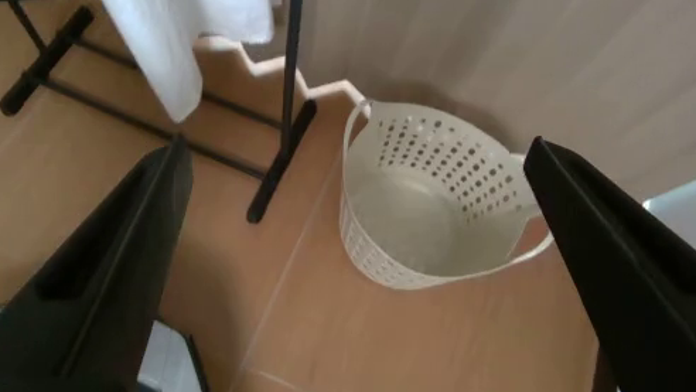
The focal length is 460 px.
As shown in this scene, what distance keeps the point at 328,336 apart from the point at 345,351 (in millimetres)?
53

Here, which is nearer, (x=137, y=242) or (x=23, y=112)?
(x=137, y=242)

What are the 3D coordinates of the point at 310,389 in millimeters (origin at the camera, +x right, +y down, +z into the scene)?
(-87, 441, 1045)

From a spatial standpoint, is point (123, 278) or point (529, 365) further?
point (529, 365)

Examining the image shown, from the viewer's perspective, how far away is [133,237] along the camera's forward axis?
0.101m

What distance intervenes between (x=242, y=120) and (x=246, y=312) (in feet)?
1.668

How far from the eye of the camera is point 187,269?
42.42 inches

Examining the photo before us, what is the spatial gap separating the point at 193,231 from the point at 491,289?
77.7 centimetres

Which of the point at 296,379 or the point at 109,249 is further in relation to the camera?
the point at 296,379

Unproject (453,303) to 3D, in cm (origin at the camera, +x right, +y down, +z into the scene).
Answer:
(26.6, 27.3, 117.9)

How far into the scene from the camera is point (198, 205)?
3.722ft

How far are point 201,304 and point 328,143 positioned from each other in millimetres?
534

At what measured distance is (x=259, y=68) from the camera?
4.286 feet

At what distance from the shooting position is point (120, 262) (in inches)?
3.72

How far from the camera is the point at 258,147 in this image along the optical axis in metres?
1.212

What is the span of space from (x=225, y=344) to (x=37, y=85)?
860mm

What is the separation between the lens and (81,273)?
9.5cm

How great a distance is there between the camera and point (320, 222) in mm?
1179

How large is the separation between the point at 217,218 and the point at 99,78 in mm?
523

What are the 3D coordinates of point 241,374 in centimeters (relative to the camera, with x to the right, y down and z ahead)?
(-24.1, 40.0, 102.2)

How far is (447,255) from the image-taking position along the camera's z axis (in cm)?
119.2
